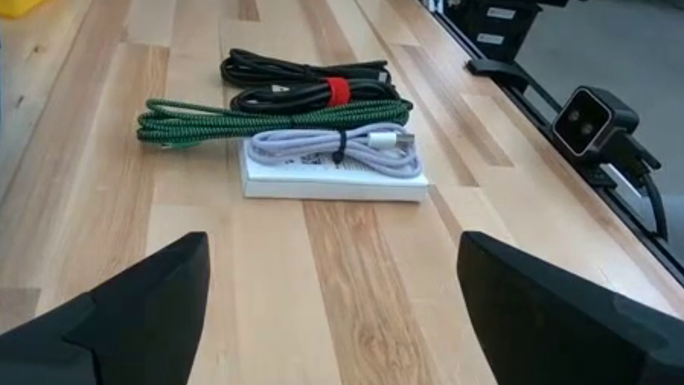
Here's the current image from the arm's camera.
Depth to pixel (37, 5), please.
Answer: Approximately 43.5 cm.
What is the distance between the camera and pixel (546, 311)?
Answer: Somewhere near 8.0 cm.
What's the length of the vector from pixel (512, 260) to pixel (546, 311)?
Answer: I'd say 1.3 cm.
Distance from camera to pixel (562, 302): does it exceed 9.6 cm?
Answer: No.
